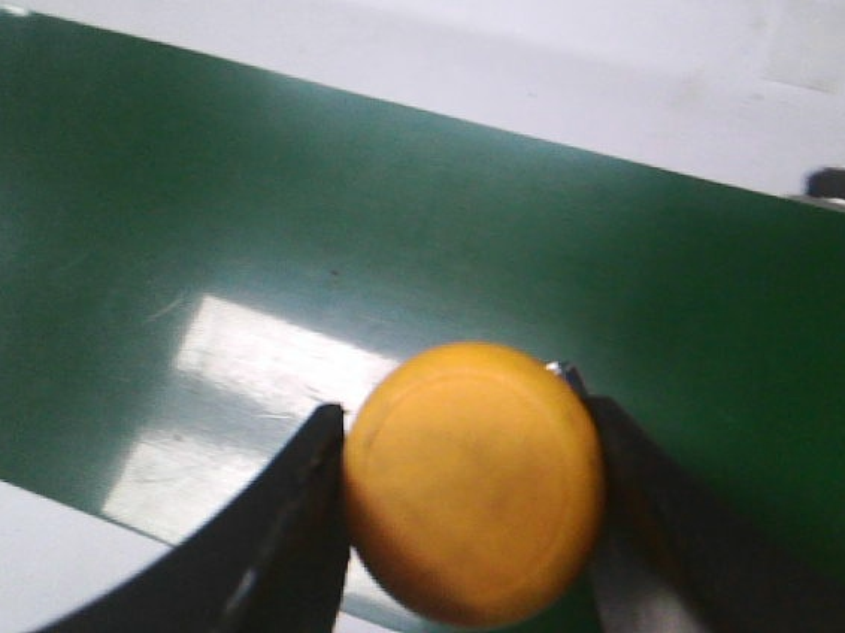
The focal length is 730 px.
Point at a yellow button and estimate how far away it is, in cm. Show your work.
Position in the image: (474, 487)
Edges: (345, 485), (602, 485)
Span in the image = 602 - 345 = 257 px
Real span ~ 3.4 cm
Depth = focal length * real span / span in the image = 730 * 3.4 / 257 = 9.7 cm
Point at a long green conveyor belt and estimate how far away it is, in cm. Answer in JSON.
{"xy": [164, 181], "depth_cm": 24.4}
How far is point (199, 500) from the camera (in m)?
0.21
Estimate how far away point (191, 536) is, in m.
0.08
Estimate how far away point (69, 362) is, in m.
0.23
